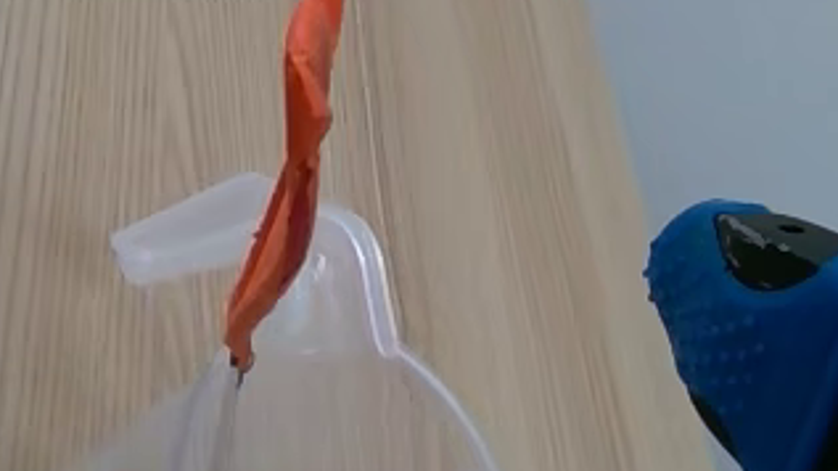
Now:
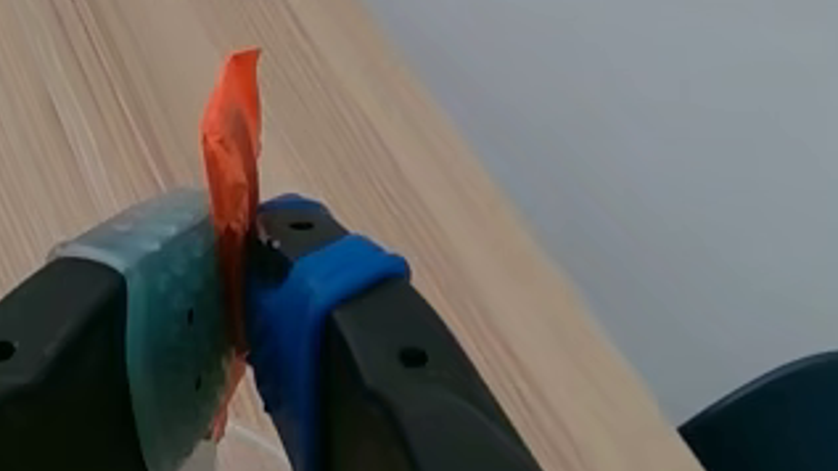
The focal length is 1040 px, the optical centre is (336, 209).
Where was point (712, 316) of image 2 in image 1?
hidden
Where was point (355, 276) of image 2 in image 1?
on the gripper
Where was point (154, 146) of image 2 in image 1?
[371, 56]
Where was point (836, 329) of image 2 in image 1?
out of view
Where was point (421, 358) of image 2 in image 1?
on the gripper
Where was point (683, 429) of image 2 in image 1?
out of view
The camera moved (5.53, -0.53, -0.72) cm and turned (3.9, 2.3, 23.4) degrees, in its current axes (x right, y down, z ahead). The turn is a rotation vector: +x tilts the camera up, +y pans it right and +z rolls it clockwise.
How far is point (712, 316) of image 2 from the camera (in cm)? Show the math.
Match in image 1: hidden, so can't triangulate
Estimated depth ≈ 103.9 cm
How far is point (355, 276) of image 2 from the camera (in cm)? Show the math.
Match in image 1: it moves with the camera, so can't triangulate
Estimated depth ≈ 10.2 cm
